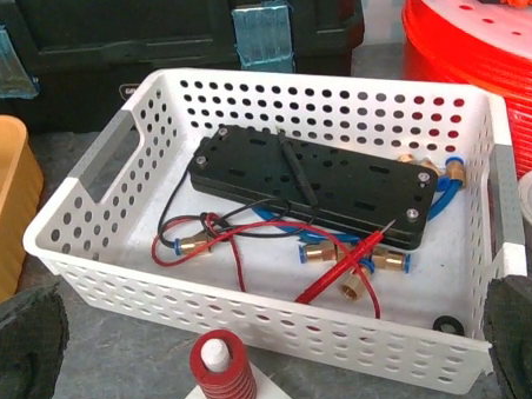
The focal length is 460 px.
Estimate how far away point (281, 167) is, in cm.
38.3
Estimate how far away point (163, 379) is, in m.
0.30
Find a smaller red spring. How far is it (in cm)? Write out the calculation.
Location: (231, 388)
Opposite edges: (198, 382), (249, 365)
Apparent span = √((249 - 198)² + (382 - 365)²) = 54 px
Real span ≈ 2.7 cm
Depth = focal length · real span / apparent span = 460 · 2.7 / 54 = 23.0 cm
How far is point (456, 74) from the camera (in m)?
0.35
